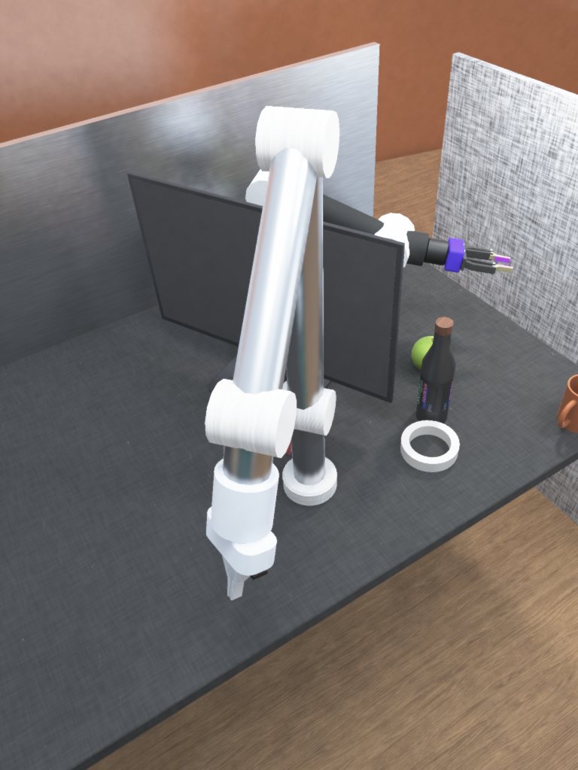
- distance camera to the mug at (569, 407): 116.7 centimetres
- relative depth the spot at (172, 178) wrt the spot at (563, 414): 23.9 centimetres
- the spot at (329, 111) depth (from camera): 72.5 centimetres
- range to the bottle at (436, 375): 116.0 centimetres
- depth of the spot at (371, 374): 117.4 centimetres
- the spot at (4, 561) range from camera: 109.0 centimetres
